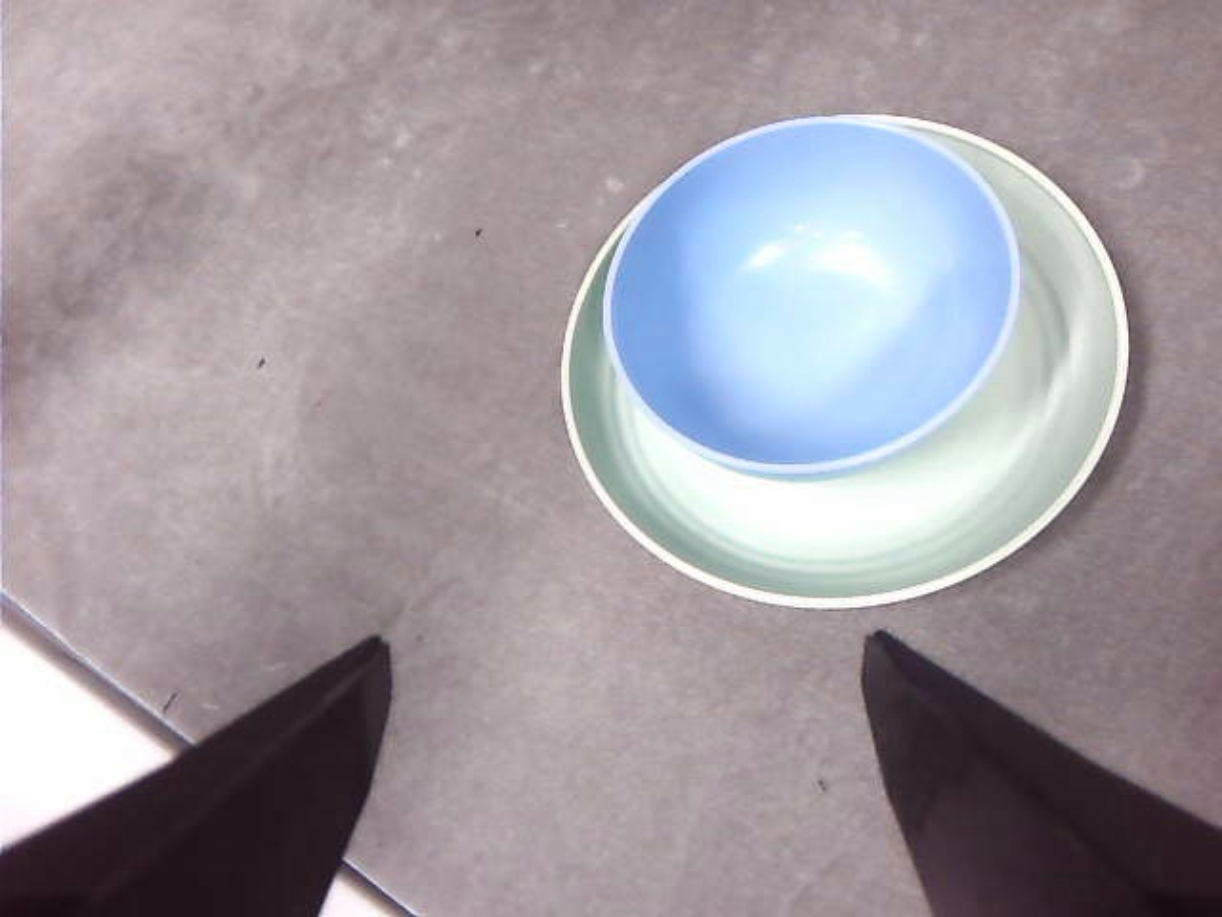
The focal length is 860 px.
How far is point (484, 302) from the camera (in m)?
0.40
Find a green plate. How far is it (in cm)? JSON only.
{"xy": [991, 495], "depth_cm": 30.1}
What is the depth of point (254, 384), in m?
0.41
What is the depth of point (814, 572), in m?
0.30
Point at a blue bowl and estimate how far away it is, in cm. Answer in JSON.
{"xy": [812, 285], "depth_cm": 36.1}
